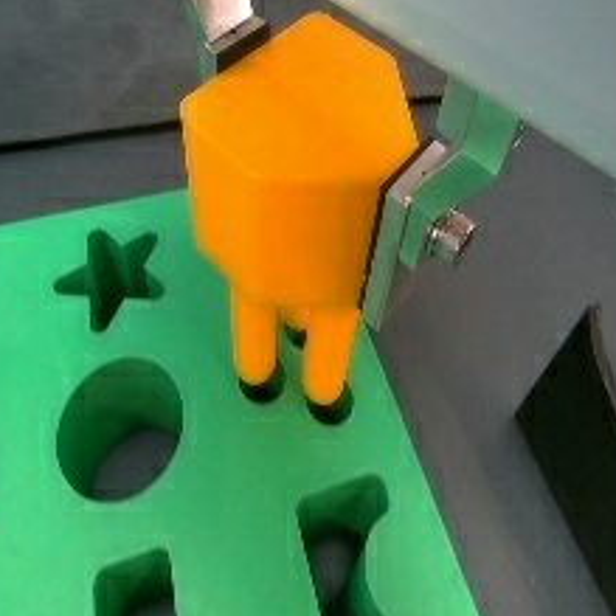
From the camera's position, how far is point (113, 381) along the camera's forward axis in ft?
0.67

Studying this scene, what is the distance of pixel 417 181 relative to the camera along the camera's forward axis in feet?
0.36

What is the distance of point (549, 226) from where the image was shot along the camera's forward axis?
14.20 inches

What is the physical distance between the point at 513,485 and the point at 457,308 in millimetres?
95

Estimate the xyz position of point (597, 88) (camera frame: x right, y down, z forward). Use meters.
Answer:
(0.041, -0.023, 0.064)

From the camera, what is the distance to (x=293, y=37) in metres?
0.14

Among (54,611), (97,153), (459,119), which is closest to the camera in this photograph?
(459,119)

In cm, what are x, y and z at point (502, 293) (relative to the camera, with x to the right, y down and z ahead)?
(13.6, -0.7, 31.7)

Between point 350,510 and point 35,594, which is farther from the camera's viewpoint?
point 350,510

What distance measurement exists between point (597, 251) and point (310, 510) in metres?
0.29

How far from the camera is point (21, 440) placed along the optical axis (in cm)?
17.4

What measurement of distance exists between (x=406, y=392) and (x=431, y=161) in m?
0.17

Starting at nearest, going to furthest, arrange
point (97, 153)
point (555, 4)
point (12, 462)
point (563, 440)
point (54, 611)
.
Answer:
1. point (555, 4)
2. point (54, 611)
3. point (12, 462)
4. point (563, 440)
5. point (97, 153)

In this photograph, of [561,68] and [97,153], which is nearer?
[561,68]

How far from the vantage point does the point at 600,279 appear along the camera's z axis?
13.18 inches

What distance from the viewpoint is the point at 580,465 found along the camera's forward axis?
22.5 cm

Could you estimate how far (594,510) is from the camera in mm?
220

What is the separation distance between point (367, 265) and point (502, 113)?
0.152 feet

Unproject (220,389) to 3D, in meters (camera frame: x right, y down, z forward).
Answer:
(-0.040, 0.028, 0.197)

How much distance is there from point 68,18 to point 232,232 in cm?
31.2

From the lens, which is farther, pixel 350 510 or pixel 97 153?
pixel 97 153

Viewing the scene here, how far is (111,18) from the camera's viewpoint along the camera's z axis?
1.129 feet

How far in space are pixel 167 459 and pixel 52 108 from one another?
0.830ft
